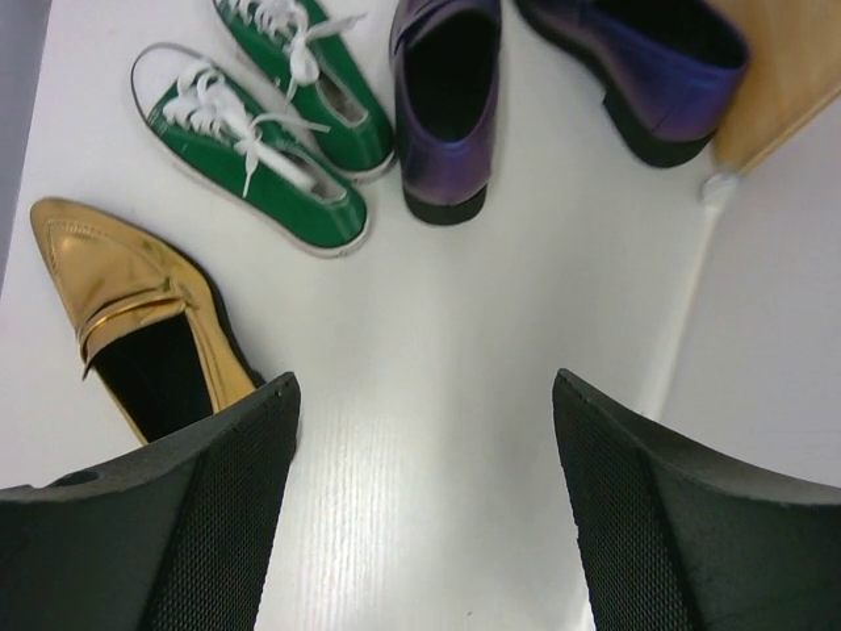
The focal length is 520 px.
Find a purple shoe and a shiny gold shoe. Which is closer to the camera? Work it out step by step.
Purple shoe: pixel (444, 40), depth ≈ 39.3 cm
Shiny gold shoe: pixel (145, 309), depth ≈ 35.6 cm
Comparison: 35.6 < 39.3
Closer to the camera: shiny gold shoe
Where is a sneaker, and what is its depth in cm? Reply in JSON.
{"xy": [205, 118], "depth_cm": 40.0}
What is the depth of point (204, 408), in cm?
36.8
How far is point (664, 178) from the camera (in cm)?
45.1
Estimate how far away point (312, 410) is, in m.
0.413
